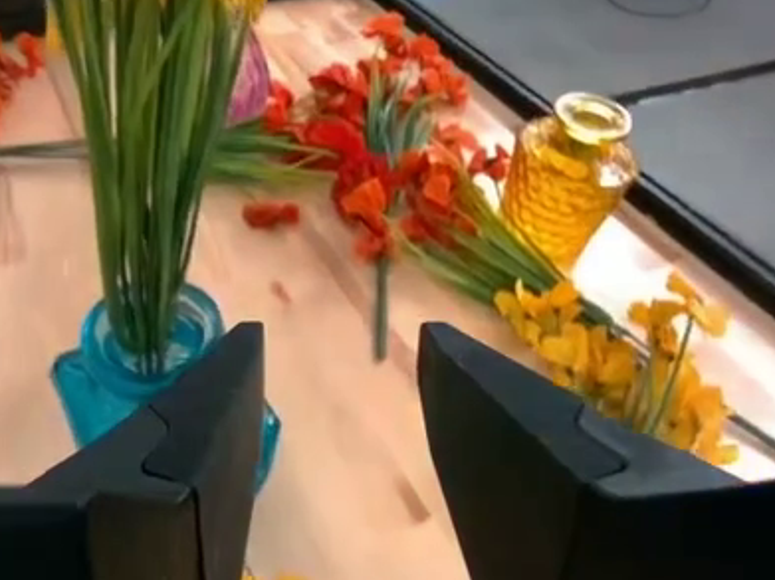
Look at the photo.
Q: What gripper opening do I need for the amber vase seen at [573, 169] in cm? Return JSON.
A: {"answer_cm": 7.0}
Q: The blue vase seen at [104, 386] or the amber vase seen at [573, 169], farther from camera? Return JSON.
A: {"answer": "amber vase"}
